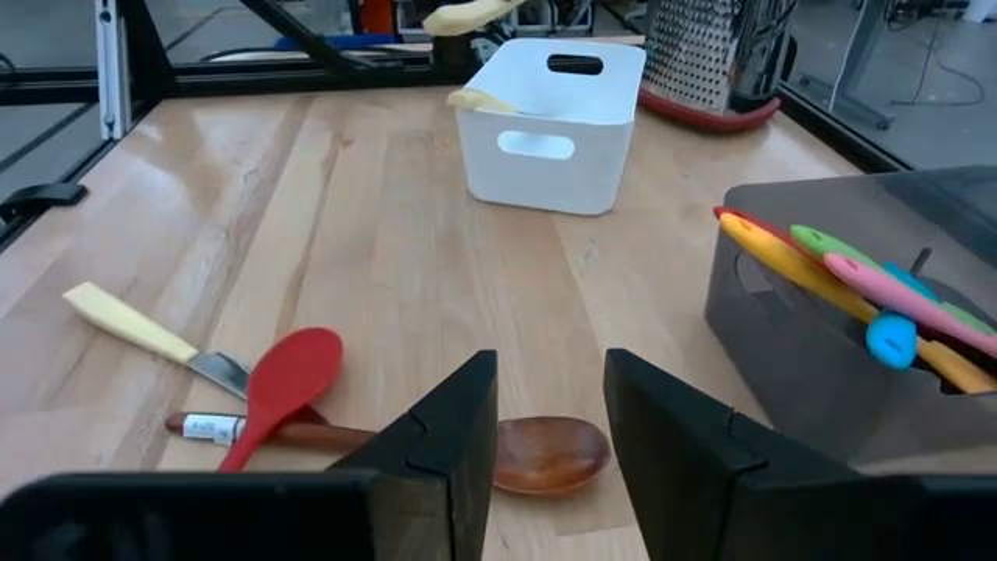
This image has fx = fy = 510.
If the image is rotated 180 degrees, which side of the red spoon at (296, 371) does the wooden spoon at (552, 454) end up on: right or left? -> Left
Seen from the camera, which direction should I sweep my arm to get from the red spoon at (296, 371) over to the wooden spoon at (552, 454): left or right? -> Right
